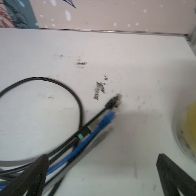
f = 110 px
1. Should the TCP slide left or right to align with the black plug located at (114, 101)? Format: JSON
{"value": "right"}
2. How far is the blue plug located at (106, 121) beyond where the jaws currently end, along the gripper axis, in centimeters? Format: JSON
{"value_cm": 8.9}
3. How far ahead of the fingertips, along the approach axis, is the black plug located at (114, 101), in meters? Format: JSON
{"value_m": 0.138}
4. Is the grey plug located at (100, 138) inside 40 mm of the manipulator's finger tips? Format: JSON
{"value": false}
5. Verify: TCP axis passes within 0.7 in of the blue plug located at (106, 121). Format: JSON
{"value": false}
